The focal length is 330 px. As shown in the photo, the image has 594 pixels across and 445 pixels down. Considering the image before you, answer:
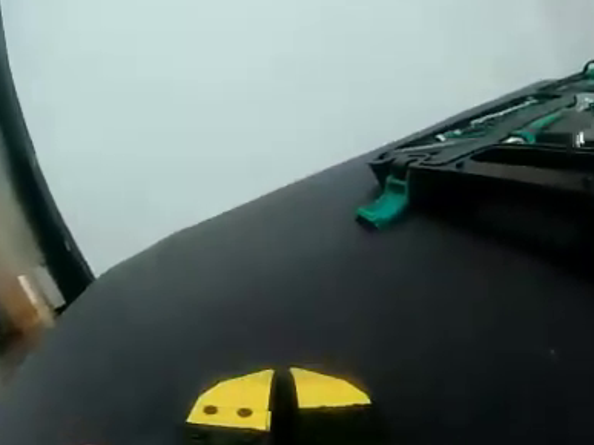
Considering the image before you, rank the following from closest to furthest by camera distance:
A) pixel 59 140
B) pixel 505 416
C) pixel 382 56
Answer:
pixel 505 416 → pixel 59 140 → pixel 382 56

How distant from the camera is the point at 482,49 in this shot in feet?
2.09

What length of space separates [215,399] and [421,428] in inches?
2.57

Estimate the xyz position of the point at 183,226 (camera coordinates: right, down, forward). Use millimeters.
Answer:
(-207, 7, 568)

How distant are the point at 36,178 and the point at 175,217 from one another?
299 millimetres

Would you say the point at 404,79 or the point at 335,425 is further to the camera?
the point at 404,79

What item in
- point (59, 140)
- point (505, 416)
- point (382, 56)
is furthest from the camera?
point (382, 56)

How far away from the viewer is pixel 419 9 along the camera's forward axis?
0.58 meters

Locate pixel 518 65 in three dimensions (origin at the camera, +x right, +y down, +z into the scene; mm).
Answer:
(622, -436, 671)

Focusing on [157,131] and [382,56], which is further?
[382,56]

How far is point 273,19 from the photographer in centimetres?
52.4

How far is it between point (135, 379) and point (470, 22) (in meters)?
0.92

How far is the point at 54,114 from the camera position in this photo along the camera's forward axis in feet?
1.51

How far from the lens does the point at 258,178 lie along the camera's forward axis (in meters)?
0.58

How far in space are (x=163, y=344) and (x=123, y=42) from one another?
0.55 metres

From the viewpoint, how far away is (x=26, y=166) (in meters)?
0.46

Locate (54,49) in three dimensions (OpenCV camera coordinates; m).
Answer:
(-0.461, -0.339, 0.430)

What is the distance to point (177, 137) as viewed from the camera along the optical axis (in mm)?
533

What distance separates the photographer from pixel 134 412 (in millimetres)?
131

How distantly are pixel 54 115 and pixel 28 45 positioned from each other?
0.18 meters

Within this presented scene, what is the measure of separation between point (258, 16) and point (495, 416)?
0.64 meters

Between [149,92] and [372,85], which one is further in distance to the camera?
[372,85]

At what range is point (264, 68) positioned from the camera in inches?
21.34
